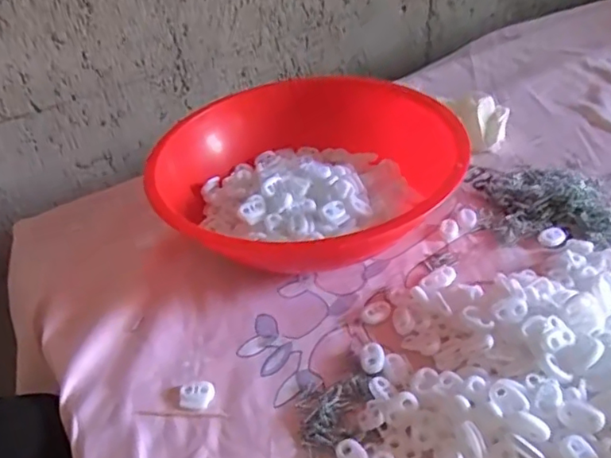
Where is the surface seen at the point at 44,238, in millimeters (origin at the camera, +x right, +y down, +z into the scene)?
(-239, 9, 523)

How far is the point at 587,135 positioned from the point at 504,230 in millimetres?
177

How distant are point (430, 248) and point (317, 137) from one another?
0.159 metres

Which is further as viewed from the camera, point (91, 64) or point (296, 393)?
point (91, 64)

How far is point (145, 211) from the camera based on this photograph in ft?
1.695

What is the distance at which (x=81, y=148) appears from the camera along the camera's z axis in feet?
2.457

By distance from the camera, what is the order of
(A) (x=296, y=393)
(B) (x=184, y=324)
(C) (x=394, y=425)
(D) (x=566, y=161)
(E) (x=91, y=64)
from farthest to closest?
1. (E) (x=91, y=64)
2. (D) (x=566, y=161)
3. (B) (x=184, y=324)
4. (A) (x=296, y=393)
5. (C) (x=394, y=425)

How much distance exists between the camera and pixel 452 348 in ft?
1.239

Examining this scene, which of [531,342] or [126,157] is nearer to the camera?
[531,342]

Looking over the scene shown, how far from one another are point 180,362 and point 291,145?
0.245 meters

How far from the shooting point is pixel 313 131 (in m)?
0.546

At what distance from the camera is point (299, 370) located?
384mm

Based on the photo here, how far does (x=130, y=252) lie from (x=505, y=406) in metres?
0.320

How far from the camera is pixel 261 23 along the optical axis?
0.792 metres

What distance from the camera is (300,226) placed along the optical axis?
0.405 m

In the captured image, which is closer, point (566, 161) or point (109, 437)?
point (109, 437)

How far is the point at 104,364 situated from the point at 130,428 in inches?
2.44

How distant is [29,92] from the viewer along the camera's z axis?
67.8 centimetres

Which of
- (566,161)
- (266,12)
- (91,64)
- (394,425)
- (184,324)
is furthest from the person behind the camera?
(266,12)

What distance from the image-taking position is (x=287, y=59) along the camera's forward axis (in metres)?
0.851

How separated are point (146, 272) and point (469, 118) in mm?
350

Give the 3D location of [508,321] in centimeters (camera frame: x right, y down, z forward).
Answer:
(12.9, 5.9, 36.7)

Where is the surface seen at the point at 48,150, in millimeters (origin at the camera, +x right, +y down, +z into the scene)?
(-326, -100, 727)
